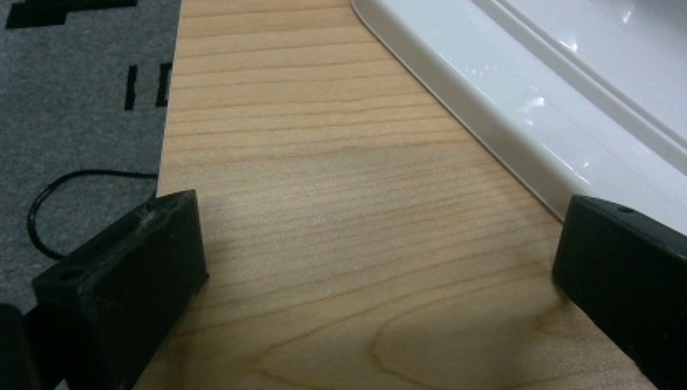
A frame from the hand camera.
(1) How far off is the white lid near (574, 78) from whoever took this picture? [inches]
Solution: Roughly 4.8 inches.
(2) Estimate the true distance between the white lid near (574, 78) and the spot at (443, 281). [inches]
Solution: Estimated: 3.3 inches.
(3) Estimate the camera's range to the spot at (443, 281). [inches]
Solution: It's about 3.9 inches away.
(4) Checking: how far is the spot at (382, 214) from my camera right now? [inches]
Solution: That's 4.2 inches.
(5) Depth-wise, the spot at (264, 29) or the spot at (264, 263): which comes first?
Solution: It's the spot at (264, 263).
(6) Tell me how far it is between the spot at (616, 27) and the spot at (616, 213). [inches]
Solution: approx 4.2 inches
